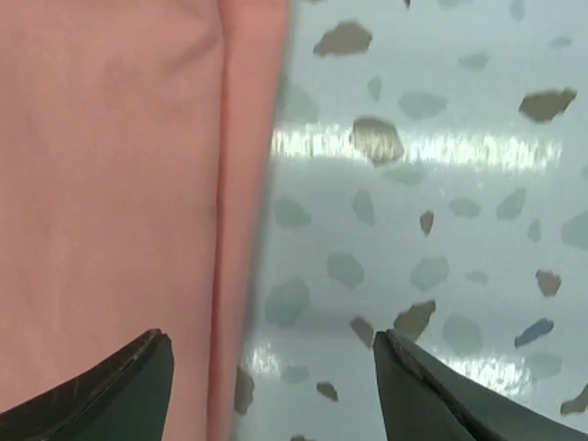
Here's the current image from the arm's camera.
How far ahead of your fingertips is the salmon-pink cloth t-shirt @ (x=49, y=102), counting only the way the gripper faces?
A) 20 centimeters
B) 4 centimeters
C) 9 centimeters
Answer:
C) 9 centimeters
Which way to the salmon-pink cloth t-shirt @ (x=49, y=102) from the tool tip, left or right?
A) right
B) left
Answer:
B) left
